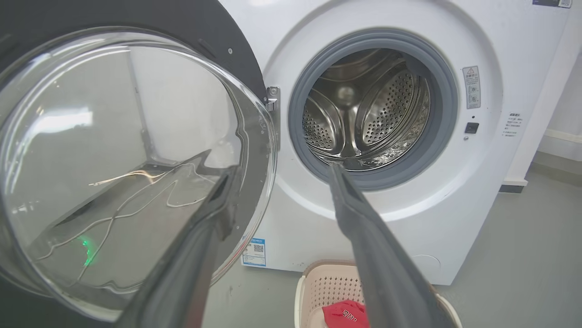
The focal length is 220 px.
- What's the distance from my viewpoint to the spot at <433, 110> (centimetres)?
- 46.6 cm.
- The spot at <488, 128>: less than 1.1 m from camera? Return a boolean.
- True
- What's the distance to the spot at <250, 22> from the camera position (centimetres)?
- Around 40.5 cm.
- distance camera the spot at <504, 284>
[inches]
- 25.4 in from the camera.
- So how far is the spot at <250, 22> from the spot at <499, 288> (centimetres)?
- It comes to 98.5 cm.
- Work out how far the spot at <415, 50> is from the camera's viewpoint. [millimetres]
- 402 mm, roughly.
